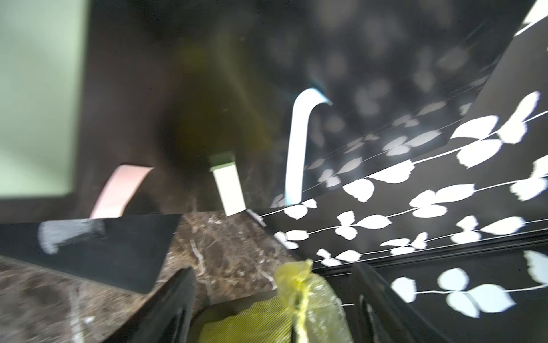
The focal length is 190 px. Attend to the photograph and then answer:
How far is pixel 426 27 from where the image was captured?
0.378 feet

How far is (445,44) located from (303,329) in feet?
0.994

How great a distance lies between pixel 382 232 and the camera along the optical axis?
71.5cm

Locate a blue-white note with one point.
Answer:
[296, 148]

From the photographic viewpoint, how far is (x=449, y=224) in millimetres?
640

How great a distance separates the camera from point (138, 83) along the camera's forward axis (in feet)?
0.300

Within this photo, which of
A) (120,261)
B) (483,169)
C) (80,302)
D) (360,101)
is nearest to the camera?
(360,101)

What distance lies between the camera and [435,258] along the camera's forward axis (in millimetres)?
734

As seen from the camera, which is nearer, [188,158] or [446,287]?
[188,158]

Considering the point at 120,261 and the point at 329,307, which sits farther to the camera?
the point at 329,307

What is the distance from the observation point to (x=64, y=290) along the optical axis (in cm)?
27.5

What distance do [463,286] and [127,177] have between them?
3.260 ft

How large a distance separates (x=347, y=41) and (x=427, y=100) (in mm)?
146

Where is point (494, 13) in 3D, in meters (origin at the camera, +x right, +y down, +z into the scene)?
(0.143, -0.090, 0.121)

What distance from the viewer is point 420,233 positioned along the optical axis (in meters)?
0.687

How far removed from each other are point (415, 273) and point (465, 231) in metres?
0.228

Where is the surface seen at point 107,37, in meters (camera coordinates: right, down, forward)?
(-0.061, -0.046, 0.073)

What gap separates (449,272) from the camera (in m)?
0.693
